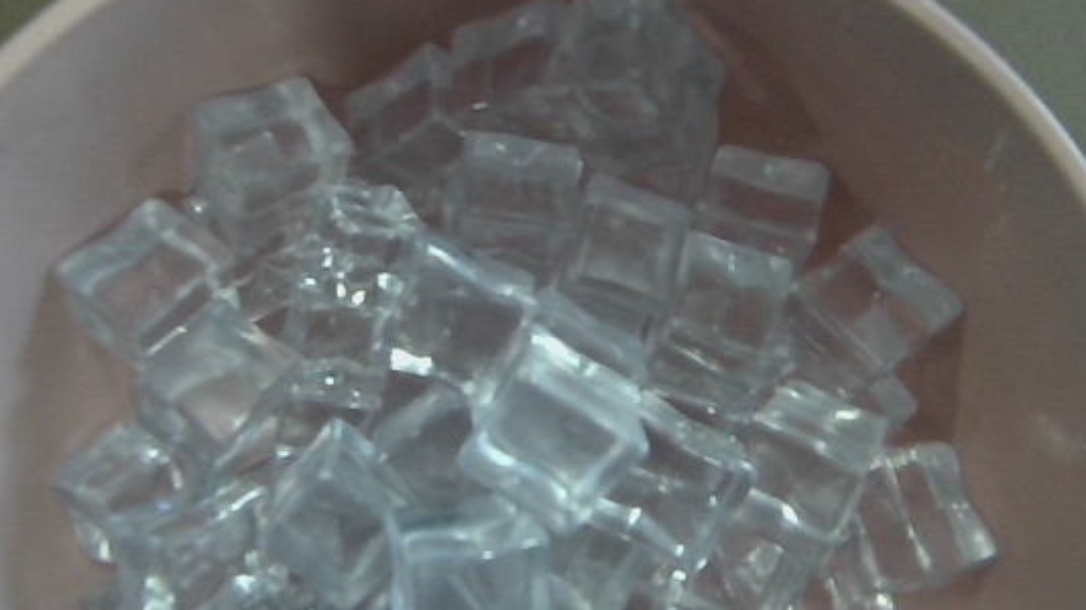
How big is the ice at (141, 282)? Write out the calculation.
True span ≈ 2.9 cm
Opposite edges: (82, 325), (211, 232)
Span in pixels = √((211 − 82)² + (325 − 232)²) = 159 px
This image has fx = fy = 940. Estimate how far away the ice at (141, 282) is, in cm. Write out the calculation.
Distance = focal length × true span ÷ span in pixels = 940 × 2.9 ÷ 159 = 17.1 cm
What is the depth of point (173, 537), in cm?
17.3
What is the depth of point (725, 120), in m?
0.172
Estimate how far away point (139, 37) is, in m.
0.135
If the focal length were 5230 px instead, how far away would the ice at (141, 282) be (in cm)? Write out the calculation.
Distance = focal length × true span ÷ span in pixels = 5230 × 2.9 ÷ 159 = 95.4 cm
